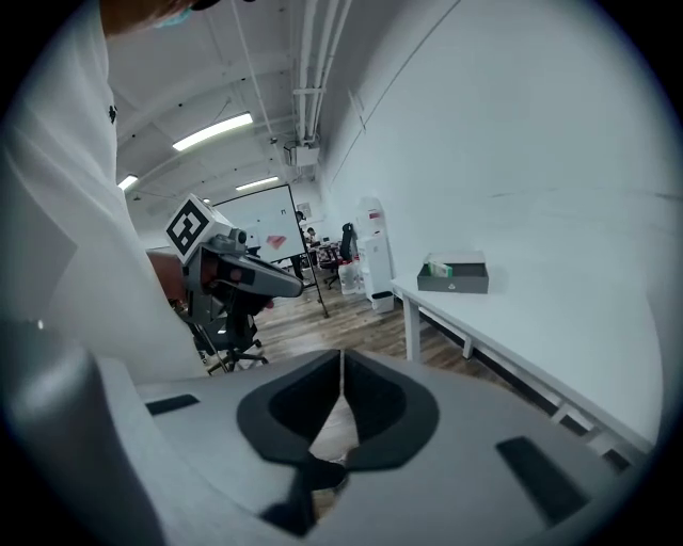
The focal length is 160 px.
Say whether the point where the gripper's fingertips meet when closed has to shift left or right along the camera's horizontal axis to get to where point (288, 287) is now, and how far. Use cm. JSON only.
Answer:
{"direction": "left", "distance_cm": 5.5}

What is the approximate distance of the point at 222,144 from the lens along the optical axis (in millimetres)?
2274

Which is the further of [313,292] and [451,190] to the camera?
[313,292]

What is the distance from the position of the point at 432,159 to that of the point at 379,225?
3.074ft

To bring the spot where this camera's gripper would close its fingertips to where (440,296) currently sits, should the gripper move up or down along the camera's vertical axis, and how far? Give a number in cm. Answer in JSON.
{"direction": "down", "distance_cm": 3.3}

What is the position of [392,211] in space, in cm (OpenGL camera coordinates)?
(51.1, 59.4, -154.4)

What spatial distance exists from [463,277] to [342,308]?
69.03 inches

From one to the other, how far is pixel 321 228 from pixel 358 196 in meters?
2.744

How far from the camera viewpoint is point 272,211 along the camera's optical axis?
1.752 metres

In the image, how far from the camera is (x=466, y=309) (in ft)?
1.210

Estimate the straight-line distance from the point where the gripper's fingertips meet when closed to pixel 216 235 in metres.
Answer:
0.181

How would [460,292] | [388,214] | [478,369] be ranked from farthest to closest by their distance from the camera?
1. [388,214]
2. [478,369]
3. [460,292]

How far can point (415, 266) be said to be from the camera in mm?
1402

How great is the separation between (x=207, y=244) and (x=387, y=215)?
171.4 cm

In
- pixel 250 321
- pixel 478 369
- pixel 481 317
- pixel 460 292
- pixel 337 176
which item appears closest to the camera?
pixel 481 317

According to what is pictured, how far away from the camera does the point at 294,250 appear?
6.140 feet

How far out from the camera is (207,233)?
14.6cm

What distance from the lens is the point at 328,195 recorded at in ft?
12.385

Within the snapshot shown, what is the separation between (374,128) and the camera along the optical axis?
1.326 meters

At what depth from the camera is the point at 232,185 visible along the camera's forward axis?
3836 millimetres

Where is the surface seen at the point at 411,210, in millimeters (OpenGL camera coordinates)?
(591, 506, -1263)

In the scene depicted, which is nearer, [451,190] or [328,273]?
[451,190]

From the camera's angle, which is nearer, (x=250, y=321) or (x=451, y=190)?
(x=451, y=190)

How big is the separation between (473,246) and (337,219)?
120.09 inches

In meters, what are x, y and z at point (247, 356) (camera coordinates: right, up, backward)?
(-0.872, -0.799, -1.264)

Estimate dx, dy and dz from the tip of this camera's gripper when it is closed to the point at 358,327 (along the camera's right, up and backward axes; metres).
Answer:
(0.175, -0.539, -1.492)

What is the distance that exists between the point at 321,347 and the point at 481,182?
5.594 feet
